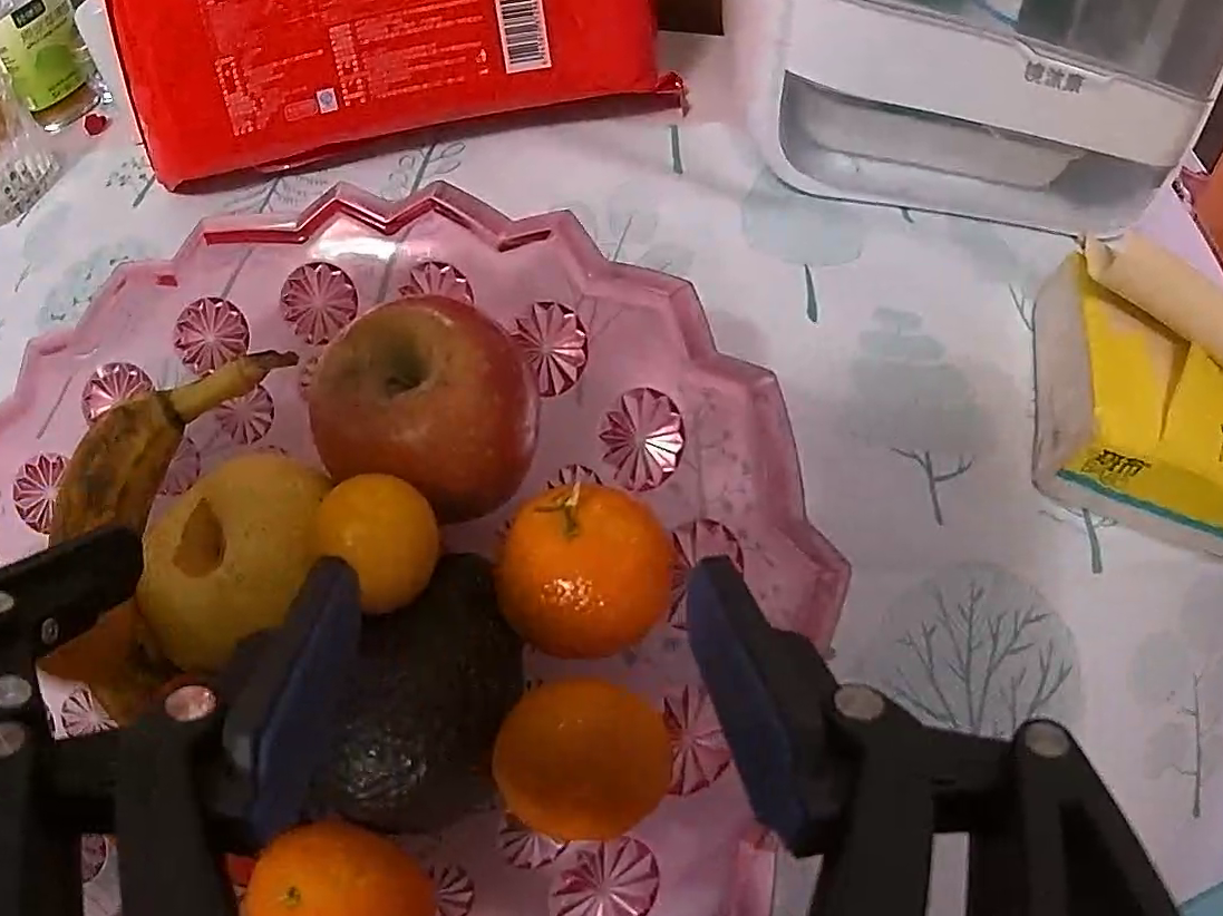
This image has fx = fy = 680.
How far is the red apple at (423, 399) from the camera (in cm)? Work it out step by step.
Actual span ≈ 6.3 cm
Endpoints: (319, 358), (534, 444)
Span in the image = √((534 − 319)² + (444 − 358)²) = 232 px
Depth = focal length × actual span / span in the image = 680 × 6.3 / 232 = 18.5 cm
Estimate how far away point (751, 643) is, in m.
0.09
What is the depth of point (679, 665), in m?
0.16
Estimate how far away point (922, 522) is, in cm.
21.0
